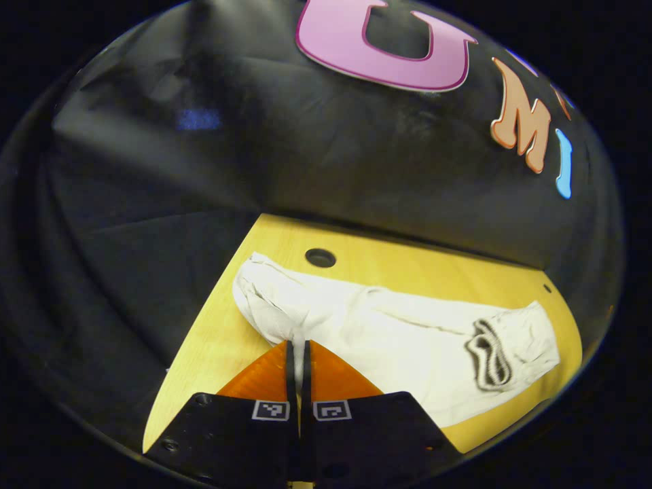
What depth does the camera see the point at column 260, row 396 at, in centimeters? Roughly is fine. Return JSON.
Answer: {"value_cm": 7}
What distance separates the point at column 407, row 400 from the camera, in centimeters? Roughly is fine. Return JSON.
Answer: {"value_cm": 6}
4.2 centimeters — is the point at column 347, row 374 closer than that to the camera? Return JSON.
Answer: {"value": false}
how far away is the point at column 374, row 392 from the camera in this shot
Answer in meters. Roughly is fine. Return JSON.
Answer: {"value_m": 0.07}
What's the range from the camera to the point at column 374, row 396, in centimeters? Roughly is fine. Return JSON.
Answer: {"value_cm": 6}
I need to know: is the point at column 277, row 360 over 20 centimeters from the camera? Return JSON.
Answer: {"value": false}
